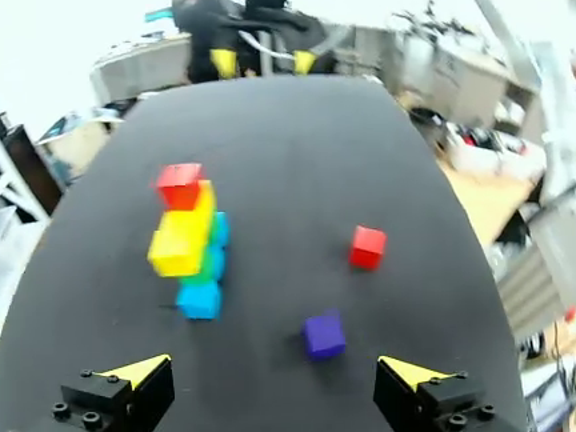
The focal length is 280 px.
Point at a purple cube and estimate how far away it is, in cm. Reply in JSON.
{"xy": [323, 331], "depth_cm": 22.8}
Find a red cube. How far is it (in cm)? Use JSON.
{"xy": [368, 244], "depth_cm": 27.7}
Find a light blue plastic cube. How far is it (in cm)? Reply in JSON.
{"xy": [199, 302], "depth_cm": 25.0}
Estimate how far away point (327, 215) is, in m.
0.34
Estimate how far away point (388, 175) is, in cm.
38.7
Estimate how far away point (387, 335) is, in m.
0.25
